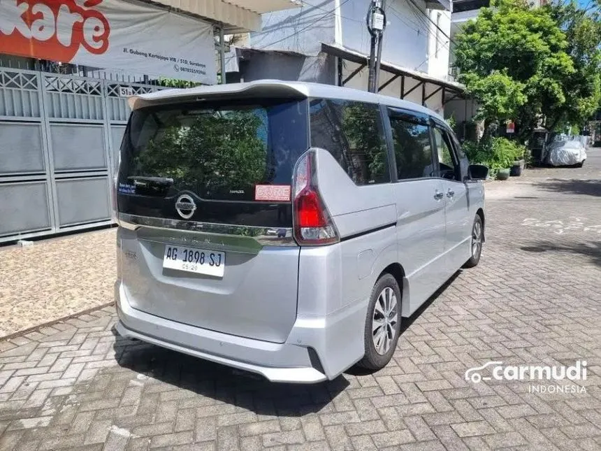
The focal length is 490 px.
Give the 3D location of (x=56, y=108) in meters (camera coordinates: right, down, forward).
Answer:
(-3.64, -1.75, 7.25)

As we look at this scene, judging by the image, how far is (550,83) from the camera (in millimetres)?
20328

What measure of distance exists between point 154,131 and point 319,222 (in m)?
1.33

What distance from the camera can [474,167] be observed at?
558 centimetres

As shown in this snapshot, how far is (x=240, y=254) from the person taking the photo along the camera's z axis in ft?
9.30

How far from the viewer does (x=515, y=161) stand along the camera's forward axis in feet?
68.5

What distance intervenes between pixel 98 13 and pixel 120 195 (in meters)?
5.45

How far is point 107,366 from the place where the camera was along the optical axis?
3639mm

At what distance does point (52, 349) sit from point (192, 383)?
4.50 ft

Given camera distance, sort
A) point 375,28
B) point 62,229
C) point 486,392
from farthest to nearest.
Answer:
point 375,28, point 62,229, point 486,392

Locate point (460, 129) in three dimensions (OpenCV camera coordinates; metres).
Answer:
(8.00, -4.81, 24.27)

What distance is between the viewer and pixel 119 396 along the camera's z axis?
3.22 metres

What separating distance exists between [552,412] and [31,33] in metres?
7.36

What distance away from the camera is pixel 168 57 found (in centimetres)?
877

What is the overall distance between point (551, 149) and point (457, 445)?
26.8 metres

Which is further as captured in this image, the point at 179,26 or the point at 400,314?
the point at 179,26

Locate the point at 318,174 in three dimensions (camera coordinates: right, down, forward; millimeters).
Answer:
(99, -283, 2701)

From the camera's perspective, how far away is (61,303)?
4863mm

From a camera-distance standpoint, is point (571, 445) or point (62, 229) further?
point (62, 229)

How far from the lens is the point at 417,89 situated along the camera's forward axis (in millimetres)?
19250

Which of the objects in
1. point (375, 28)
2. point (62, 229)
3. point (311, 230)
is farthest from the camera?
point (375, 28)

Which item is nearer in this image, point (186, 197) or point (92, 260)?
point (186, 197)

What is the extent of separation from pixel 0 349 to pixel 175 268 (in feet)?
6.49
